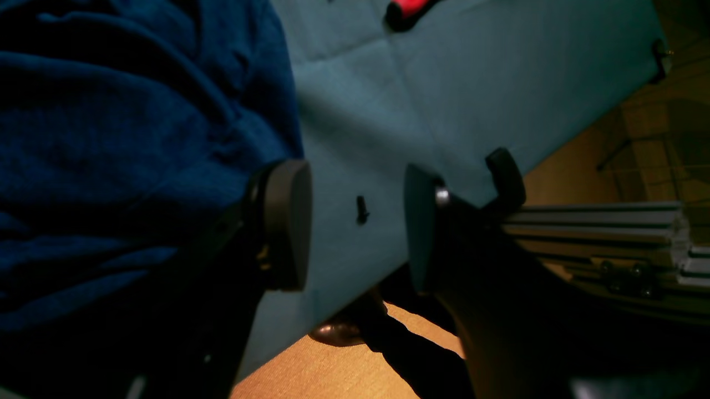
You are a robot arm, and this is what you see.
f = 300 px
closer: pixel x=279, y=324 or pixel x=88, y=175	pixel x=88, y=175
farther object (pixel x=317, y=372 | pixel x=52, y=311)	pixel x=317, y=372
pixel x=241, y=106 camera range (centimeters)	19.6
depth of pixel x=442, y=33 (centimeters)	27.1
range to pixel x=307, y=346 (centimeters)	99.7
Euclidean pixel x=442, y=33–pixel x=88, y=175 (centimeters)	28.0
